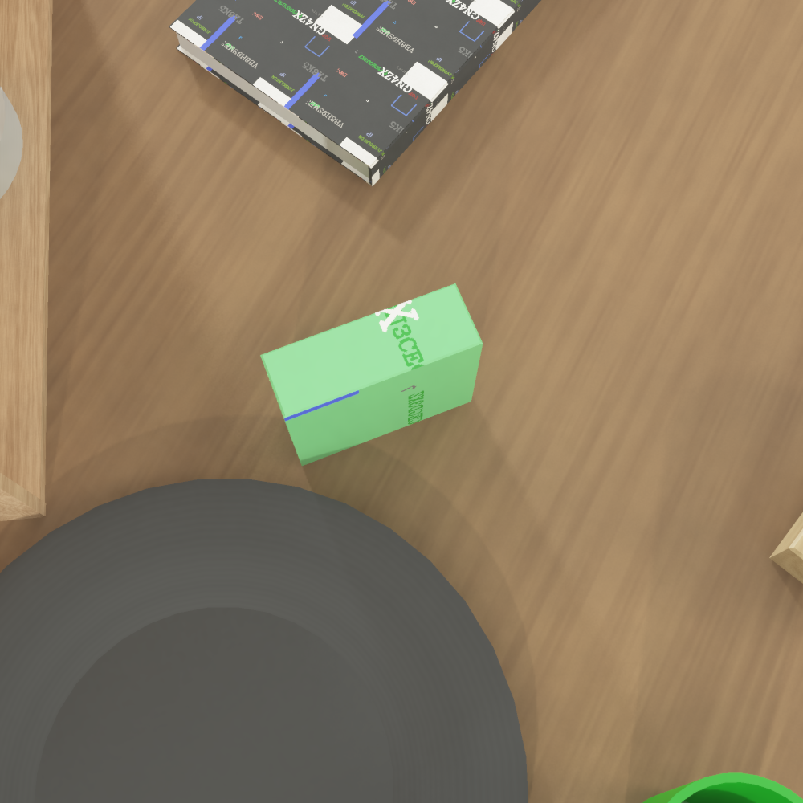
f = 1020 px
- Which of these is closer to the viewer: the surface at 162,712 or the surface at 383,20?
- The surface at 162,712.
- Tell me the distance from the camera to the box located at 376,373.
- 40.0 cm.
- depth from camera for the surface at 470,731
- 41.6 cm.
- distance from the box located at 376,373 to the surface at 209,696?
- 15.6 cm.
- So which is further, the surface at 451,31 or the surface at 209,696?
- The surface at 451,31.
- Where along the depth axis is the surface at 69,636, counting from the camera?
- 43.3 cm.
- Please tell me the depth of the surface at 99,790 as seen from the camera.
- 41.8 cm.
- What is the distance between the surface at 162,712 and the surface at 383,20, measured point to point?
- 35.2 cm.
